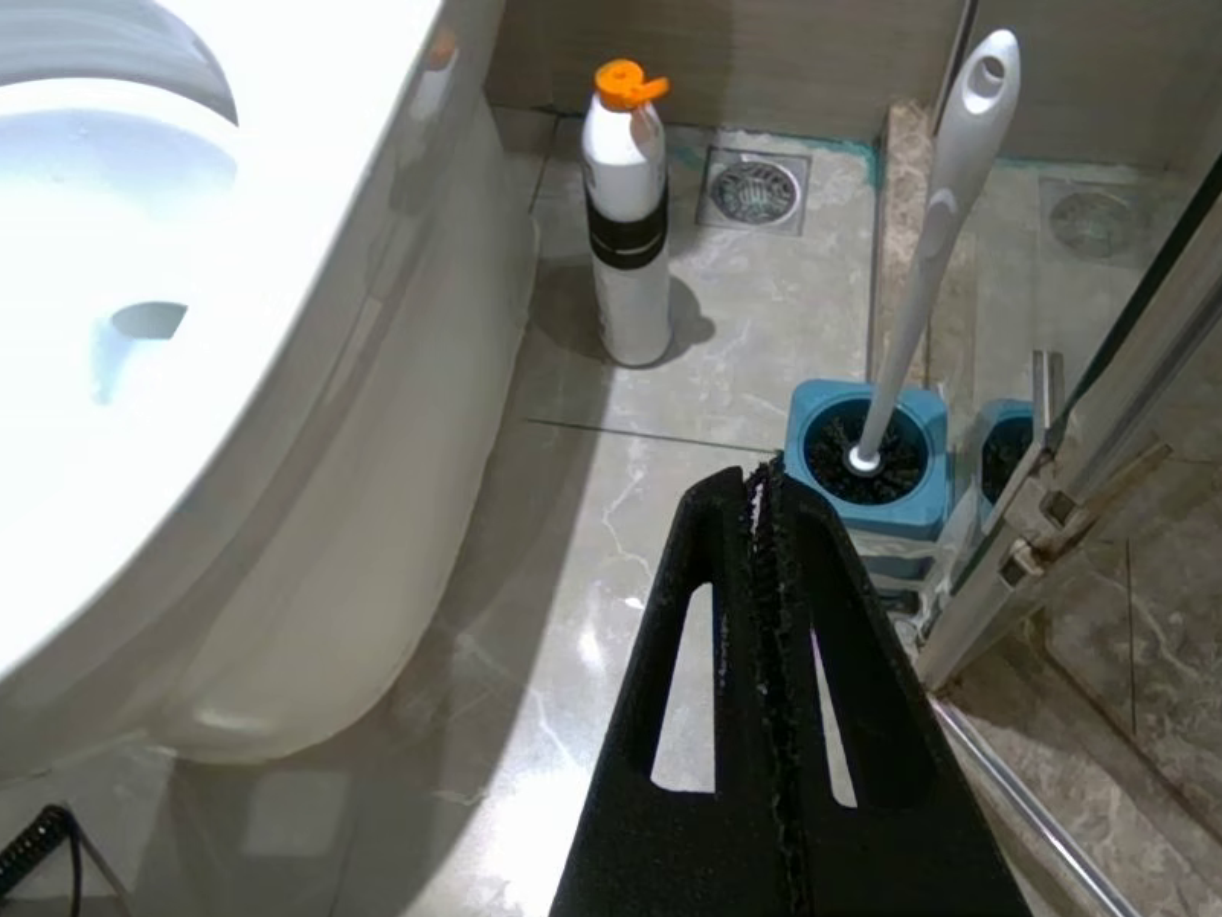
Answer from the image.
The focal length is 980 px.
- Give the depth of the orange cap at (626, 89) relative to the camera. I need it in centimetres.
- About 59.9 centimetres from the camera.
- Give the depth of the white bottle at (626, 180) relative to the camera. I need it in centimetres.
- About 64.5 centimetres from the camera.
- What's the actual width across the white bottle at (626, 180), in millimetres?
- Around 54 millimetres across.
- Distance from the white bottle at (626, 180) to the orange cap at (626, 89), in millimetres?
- Around 60 millimetres, point to point.
